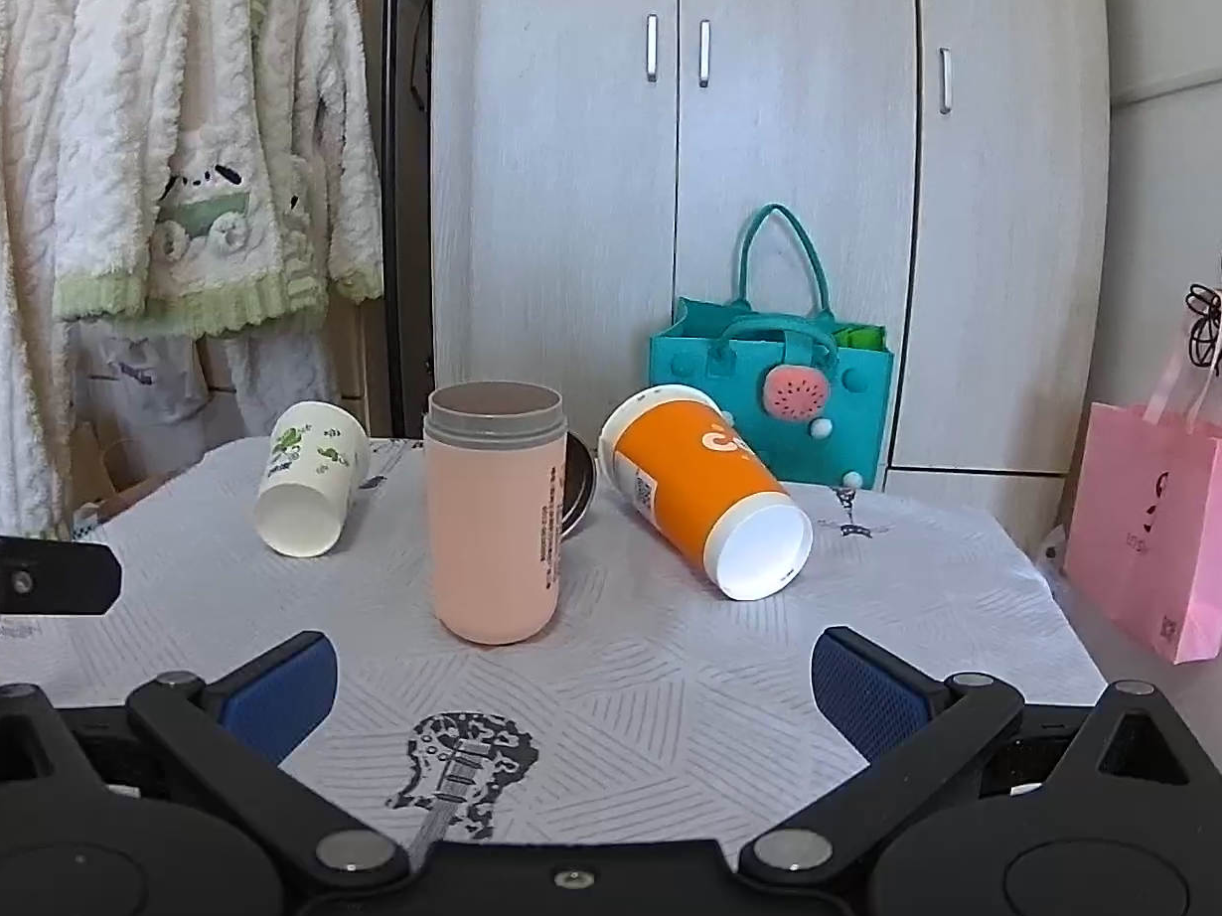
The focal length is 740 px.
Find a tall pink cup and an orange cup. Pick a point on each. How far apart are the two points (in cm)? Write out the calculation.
Tall pink cup: pixel (493, 437), depth ≈ 29.4 cm
Orange cup: pixel (670, 451), depth ≈ 41.9 cm
Difference in the image plane ≈ 8.8 cm
Depth difference = 41.9 - 29.4 = 12.5 cm
Straight-line distance = sqrt(difference in the image plane^2 + depth difference^2) = sqrt(8.8^2 + 12.5^2) = 15.3 cm
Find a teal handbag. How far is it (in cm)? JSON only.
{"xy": [808, 388], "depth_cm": 82.6}
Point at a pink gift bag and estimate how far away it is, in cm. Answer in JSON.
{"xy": [1155, 519], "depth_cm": 68.8}
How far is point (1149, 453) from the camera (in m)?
0.713
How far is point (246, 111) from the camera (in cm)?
72.1
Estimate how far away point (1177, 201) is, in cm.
72.1
